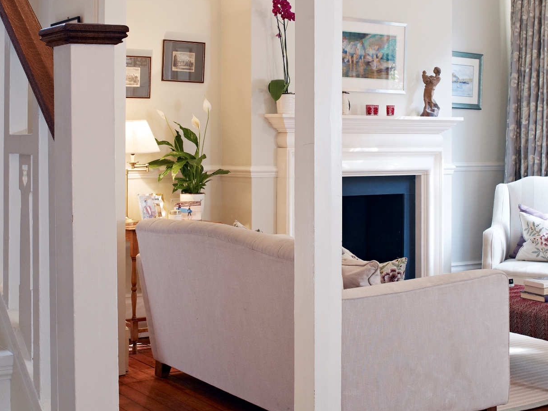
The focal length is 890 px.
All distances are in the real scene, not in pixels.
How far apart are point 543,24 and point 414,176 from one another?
5.18 ft

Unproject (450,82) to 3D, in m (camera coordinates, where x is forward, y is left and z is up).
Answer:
(6.93, -1.38, 0.97)

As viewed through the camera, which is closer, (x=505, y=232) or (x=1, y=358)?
(x=1, y=358)

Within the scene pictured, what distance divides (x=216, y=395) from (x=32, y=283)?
2594 millimetres

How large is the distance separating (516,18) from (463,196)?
1.50 meters

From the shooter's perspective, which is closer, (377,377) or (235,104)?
(377,377)

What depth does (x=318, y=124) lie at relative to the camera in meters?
3.25

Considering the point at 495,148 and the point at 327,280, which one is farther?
the point at 495,148

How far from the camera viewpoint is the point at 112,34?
181cm

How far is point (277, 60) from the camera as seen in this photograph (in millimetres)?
5939

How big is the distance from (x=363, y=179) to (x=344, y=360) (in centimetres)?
320

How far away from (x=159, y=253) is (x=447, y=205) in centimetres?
302

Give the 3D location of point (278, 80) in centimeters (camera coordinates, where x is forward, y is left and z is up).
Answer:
(587, -3, 83)

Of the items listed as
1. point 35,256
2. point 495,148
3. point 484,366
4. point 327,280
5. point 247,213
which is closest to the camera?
point 35,256

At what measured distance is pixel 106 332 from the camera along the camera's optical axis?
1.88m

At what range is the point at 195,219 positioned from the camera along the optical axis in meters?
5.39

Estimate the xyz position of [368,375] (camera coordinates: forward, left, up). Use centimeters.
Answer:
(351, -36, -65)

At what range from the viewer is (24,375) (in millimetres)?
2187

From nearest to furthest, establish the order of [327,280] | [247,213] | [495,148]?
[327,280] → [247,213] → [495,148]

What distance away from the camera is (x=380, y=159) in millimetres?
6424

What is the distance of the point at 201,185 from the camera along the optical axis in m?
5.71

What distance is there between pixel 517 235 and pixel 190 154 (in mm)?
2531

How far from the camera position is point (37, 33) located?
1.98 metres
